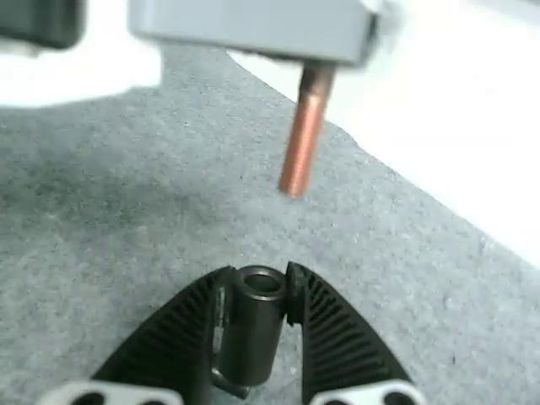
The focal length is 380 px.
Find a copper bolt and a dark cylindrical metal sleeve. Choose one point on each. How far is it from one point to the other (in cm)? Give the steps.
Copper bolt: pixel (317, 76), depth ≈ 10.1 cm
Dark cylindrical metal sleeve: pixel (256, 288), depth ≈ 12.7 cm
Gap in the image plane ≈ 6.5 cm
Depth gap = 12.7 - 10.1 = 2.6 cm
Distance = √(gap in the image plane² + depth gap²) = √(6.5² + 2.6²) = 7.0 cm
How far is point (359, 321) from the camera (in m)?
0.097
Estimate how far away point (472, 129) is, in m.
0.424
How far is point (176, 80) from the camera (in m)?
0.510
